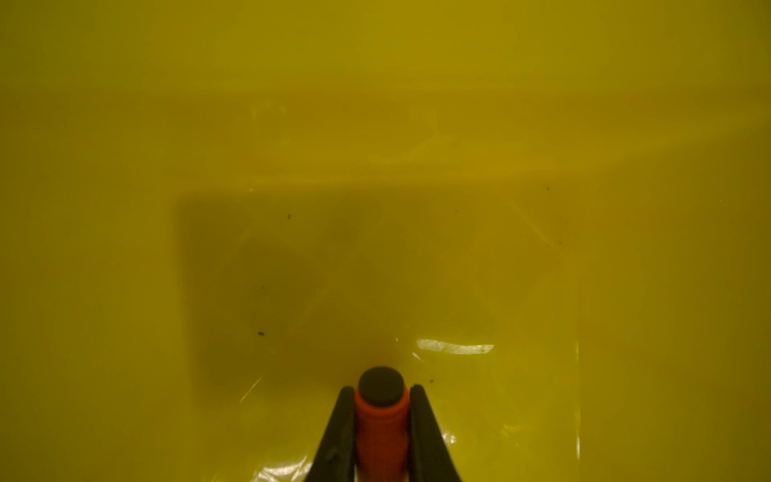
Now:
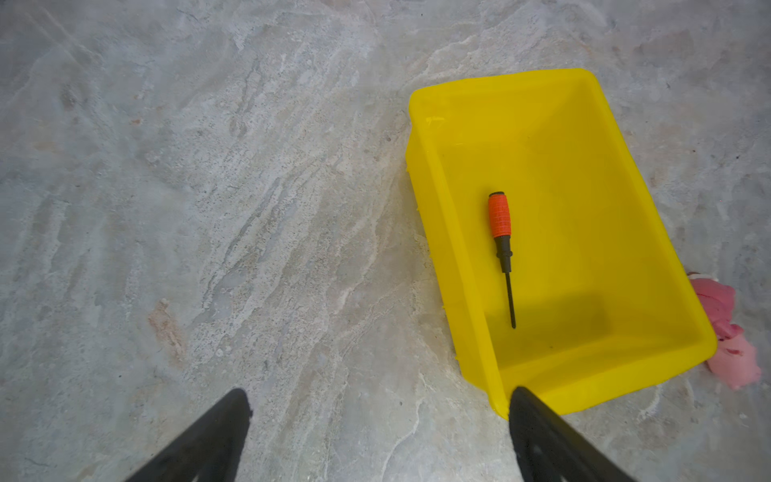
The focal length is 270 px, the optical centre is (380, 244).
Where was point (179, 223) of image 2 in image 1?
out of view
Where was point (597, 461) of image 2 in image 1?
on the gripper
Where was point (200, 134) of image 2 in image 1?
out of view
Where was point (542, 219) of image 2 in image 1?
[505, 408]
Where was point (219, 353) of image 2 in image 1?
out of view
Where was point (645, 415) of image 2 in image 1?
out of view
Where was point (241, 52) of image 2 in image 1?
out of view
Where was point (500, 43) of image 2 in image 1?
out of view
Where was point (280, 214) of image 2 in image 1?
out of view
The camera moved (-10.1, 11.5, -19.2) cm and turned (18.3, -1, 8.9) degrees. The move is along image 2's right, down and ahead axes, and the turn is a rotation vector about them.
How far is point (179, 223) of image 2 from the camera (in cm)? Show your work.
Same point in image 1: out of view, so can't triangulate
Depth by eye ≈ 25.6 cm
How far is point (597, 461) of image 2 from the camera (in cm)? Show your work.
Same point in image 1: it moves with the camera, so can't triangulate
Depth by eye ≈ 6.2 cm
